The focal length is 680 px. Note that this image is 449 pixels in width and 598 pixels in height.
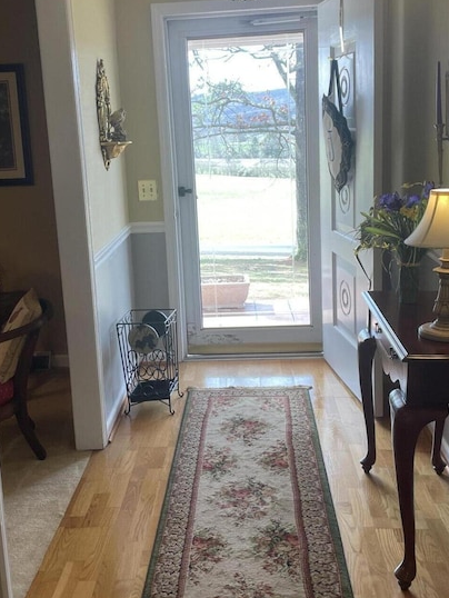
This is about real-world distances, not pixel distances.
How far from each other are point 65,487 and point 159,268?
1652 mm

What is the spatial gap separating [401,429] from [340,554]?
57cm

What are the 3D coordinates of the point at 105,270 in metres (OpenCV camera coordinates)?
(-0.60, -0.14, 3.42)

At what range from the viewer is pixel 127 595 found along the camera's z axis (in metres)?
2.26

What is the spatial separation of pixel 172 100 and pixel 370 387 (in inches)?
85.6

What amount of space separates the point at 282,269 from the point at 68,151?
73.7 inches

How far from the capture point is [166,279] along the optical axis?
4229 millimetres

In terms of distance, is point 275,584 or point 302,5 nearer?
point 275,584

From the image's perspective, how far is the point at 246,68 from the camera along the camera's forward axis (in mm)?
4089

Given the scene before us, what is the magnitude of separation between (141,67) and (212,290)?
1.46 metres

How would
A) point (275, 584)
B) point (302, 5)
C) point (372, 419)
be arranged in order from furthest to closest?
point (302, 5) → point (372, 419) → point (275, 584)

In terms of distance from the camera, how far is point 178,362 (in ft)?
13.8

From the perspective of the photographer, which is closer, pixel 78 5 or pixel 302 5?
pixel 78 5

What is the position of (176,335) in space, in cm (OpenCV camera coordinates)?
(-29, 22, 412)

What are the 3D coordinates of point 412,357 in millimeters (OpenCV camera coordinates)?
(556, 171, 2065)

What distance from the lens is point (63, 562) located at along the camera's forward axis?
2432 mm

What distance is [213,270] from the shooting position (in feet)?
14.5

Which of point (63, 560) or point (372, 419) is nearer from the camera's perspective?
point (63, 560)

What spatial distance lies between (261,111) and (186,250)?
990 millimetres

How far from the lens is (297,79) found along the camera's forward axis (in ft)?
13.5

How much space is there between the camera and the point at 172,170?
4076 millimetres

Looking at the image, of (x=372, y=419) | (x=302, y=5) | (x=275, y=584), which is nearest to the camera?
(x=275, y=584)

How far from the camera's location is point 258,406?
3.65 m
